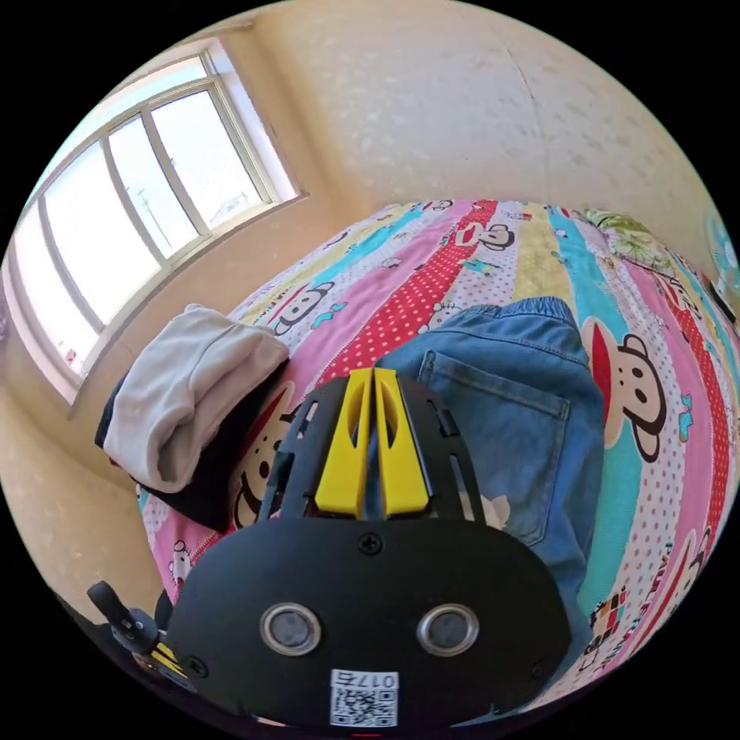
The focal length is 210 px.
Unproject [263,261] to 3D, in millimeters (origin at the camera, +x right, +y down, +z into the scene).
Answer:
(-558, -619, 952)

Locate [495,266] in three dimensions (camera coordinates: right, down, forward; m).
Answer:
(0.247, -0.220, 0.342)

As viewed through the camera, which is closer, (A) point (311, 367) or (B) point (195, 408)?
(B) point (195, 408)

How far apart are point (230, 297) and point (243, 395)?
3.066 feet

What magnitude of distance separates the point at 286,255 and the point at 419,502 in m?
1.297

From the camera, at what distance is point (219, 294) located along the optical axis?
85.3cm

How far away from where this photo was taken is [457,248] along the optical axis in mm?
430

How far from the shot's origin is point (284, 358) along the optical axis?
1.122 feet

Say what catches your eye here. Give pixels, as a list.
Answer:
- window [131, 207]

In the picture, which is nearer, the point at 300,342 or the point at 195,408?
the point at 195,408

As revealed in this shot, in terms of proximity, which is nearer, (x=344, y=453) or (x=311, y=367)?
(x=344, y=453)

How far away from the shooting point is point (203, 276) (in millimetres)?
770

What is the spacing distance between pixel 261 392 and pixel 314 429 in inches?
10.67

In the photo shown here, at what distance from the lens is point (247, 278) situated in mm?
928

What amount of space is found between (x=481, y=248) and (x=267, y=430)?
0.563 m

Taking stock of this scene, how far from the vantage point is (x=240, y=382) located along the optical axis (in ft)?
0.843

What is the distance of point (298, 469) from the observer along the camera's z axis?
0.221 ft

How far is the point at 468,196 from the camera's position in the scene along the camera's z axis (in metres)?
0.721
